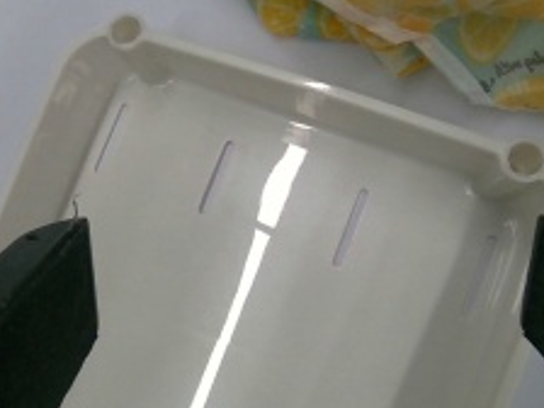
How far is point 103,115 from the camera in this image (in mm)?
247

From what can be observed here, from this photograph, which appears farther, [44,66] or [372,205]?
[44,66]

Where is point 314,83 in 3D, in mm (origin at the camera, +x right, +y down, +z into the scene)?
(16, -45, 201)

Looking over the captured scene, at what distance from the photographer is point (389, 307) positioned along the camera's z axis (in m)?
0.218

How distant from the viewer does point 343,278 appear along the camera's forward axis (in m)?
0.222

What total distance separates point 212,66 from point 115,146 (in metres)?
0.064

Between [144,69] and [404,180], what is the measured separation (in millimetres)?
124

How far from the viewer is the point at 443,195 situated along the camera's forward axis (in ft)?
0.730

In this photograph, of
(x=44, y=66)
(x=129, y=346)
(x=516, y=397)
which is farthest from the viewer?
(x=44, y=66)

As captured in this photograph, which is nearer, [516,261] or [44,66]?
[516,261]

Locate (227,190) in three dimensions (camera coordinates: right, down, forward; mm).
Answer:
(-20, -6, 235)

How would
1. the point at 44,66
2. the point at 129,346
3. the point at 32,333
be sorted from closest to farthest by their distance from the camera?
the point at 32,333, the point at 129,346, the point at 44,66

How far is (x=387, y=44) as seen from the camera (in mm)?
195

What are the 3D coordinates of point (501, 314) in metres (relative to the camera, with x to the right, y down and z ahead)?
(0.091, 0.044, 0.212)

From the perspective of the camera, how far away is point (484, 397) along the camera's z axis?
0.651 ft

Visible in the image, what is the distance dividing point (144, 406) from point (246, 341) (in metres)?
0.053

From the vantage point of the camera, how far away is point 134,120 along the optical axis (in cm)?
24.6

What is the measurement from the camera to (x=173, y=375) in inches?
8.87

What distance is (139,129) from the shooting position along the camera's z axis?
0.245 meters

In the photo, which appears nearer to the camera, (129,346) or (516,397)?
(516,397)

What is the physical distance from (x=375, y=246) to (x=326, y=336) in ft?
0.140

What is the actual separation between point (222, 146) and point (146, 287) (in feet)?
0.235
